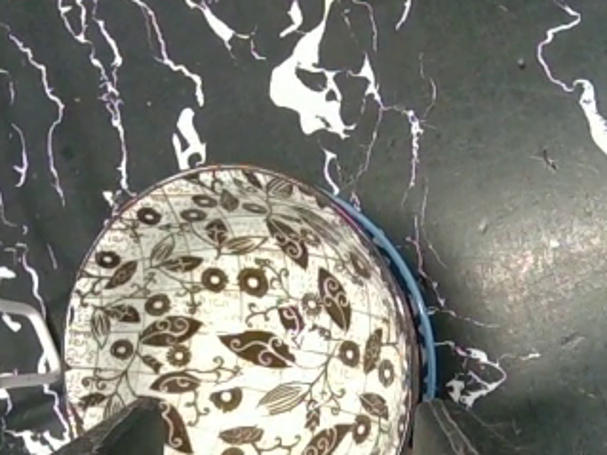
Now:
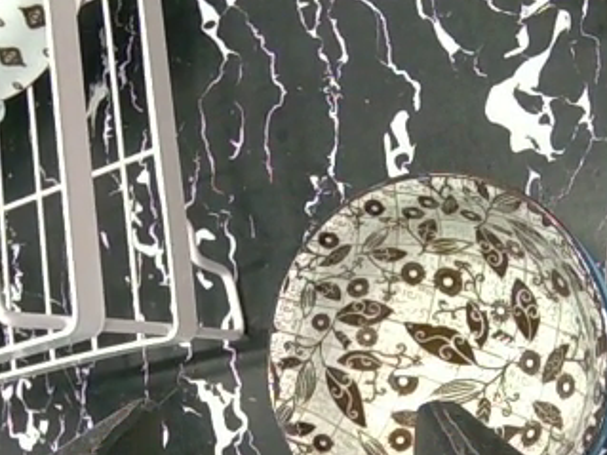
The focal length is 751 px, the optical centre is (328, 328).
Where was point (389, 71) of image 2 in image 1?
[166, 68]
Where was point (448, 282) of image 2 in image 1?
[253, 283]
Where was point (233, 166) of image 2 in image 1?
[21, 194]
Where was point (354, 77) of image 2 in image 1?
[132, 79]
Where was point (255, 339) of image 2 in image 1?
hidden
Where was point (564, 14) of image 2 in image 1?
out of view
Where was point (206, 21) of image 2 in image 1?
out of view
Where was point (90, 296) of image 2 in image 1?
out of view
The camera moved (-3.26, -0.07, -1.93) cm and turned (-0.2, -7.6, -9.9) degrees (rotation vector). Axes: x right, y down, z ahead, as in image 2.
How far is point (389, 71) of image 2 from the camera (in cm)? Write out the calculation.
Match in image 1: (166, 68)
Lens distortion: small
With the camera's turn undone = (166, 68) rotated by (0.2, 7.6, 9.9) degrees = (314, 54)
Parallax in x = 314 − 389 = -75 px
Pixels from centre = 314 − 328 = -14 px
Depth = (focal length × move right − pixels from centre × move ahead) ÷ parallax = (751 × (-3.26) − (-14) × (-1.93)) ÷ (-75) = (-2448.26 − 27.02) ÷ (-75) = -2475.28 ÷ (-75) = 33.0 cm
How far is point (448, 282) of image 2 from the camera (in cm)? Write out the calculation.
Match in image 1: (253, 283)
Lens distortion: small
With the camera's turn undone = (253, 283) rotated by (0.2, 7.6, 9.9) degrees = (361, 277)
Parallax in x = 361 − 448 = -87 px
Pixels from centre = 361 − 328 = 33 px
Depth = (focal length × move right − pixels from centre × move ahead) ÷ parallax = (751 × (-3.26) − 33 × (-1.93)) ÷ (-87) = (-2448.26 − (-63.69)) ÷ (-87) = -2384.57 ÷ (-87) = 27.4 cm
